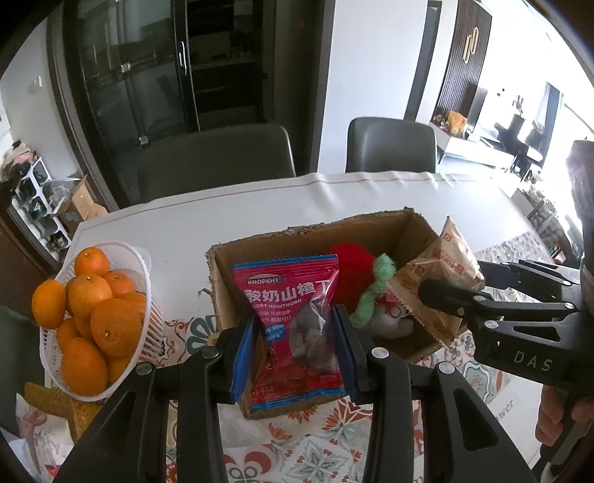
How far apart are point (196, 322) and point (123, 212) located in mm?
359

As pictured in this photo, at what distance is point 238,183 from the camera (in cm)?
49.4

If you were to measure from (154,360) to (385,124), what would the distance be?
0.764m

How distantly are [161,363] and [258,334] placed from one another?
10.12 inches

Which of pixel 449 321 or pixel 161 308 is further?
pixel 161 308

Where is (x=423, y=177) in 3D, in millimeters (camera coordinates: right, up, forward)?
(374, 218, 559)

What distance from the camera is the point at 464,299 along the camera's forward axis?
99 mm

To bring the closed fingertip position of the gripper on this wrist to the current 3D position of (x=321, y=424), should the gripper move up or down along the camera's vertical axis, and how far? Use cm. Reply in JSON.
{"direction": "down", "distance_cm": 18.1}

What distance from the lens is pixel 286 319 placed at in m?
0.105

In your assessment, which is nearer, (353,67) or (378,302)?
(378,302)

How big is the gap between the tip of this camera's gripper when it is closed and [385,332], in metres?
0.144

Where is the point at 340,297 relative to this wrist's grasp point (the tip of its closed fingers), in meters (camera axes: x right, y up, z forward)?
(0.041, -0.004, 0.067)

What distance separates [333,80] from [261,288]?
1.316m

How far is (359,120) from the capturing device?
20.67 inches

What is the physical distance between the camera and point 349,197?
1.573 ft

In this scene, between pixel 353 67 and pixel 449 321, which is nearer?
pixel 449 321

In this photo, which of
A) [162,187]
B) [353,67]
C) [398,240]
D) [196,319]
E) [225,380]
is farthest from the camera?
[353,67]

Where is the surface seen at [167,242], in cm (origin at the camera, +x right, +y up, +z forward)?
(-24.1, 2.0, 38.6)

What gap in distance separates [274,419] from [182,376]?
0.239 m

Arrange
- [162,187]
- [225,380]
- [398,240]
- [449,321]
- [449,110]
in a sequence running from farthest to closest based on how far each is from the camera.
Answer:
[449,110] > [162,187] > [398,240] > [449,321] > [225,380]

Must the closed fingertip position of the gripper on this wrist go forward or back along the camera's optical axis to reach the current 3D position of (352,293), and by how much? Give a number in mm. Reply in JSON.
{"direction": "forward", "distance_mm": 64}

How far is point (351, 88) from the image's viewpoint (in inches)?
40.66

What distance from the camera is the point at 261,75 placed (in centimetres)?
107.2

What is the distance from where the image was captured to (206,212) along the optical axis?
1.428ft

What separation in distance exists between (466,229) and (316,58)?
111.9cm

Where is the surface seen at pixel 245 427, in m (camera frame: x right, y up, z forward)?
(-0.062, -0.218, 0.221)

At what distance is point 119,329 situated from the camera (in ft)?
0.594
